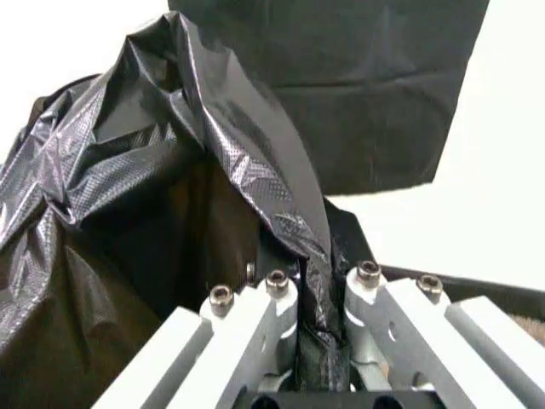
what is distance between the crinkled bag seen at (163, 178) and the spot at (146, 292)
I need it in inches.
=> 2.0 inches
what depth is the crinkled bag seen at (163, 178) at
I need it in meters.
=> 0.124 meters
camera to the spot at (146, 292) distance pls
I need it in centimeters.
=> 14.5 centimeters
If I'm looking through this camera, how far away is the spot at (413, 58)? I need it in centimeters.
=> 27.4 centimeters
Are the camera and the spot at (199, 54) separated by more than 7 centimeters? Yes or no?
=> Yes
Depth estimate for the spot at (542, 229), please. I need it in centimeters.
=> 32.6 centimeters
